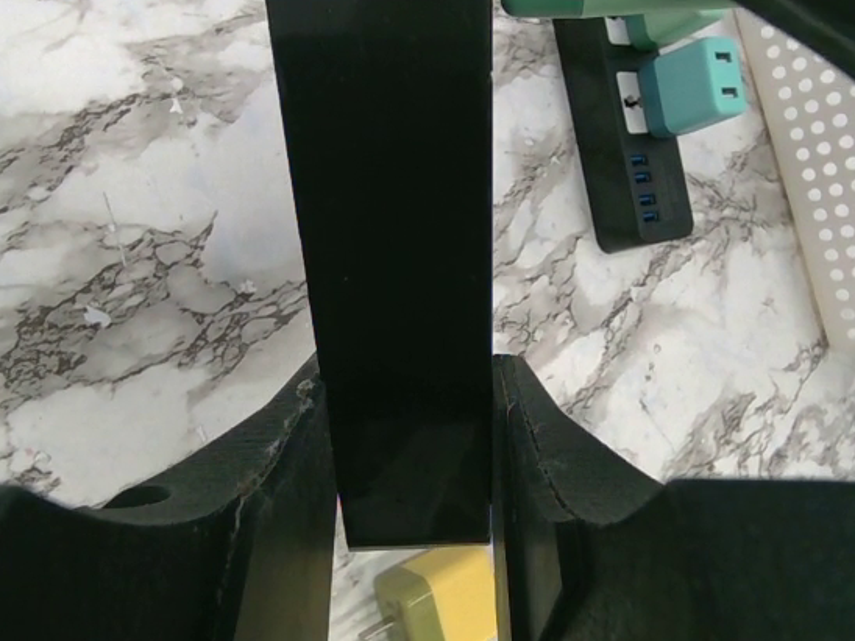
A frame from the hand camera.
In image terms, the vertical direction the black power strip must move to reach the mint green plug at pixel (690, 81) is up.
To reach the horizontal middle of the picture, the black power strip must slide left.
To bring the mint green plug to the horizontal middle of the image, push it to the left.
